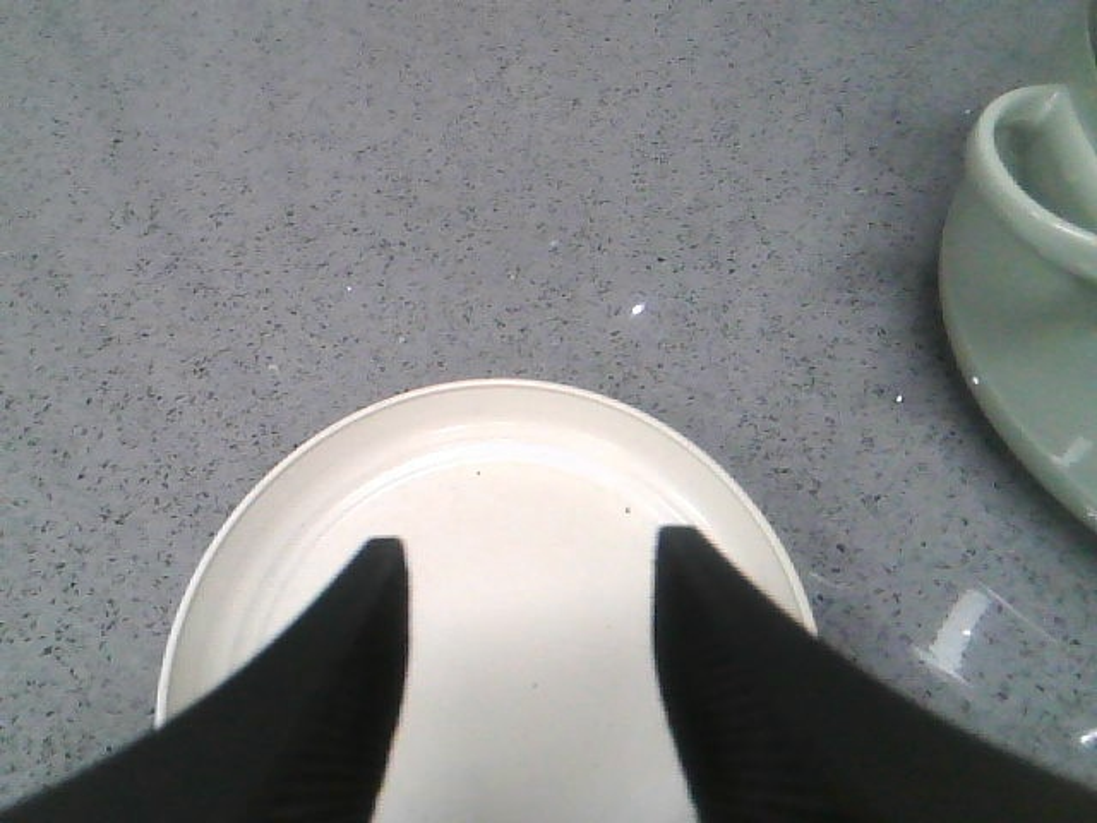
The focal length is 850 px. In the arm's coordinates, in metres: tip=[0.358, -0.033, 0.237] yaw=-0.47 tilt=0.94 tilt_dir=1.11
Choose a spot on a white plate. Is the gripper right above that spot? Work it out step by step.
White plate: pixel (527, 496)
Where the gripper would land: (527, 763)
Error right in the image ~ -0.001 m
Error up in the image ~ 0.087 m
Image right, in the arm's axes = (cos(yaw), sin(yaw)) = (cos(-0.47), sin(-0.47)) = (0.892, -0.453)
Image up, in the arm's axes = (-sin(yaw), cos(yaw)) = (0.453, 0.892)
Move = error right * image right + error up * image up = -0.001 * (0.892, -0.453) + 0.087 * (0.453, 0.892) = (0.039, 0.078) m
Goal = tip + move = (0.358, -0.033) + (0.039, 0.078) = (0.397, 0.045) m
Distance to move = sqrt(0.039**2 + 0.078**2) = 0.087 m
Lined up (within 0.02 m)? 0.087 >= 0.02, so no
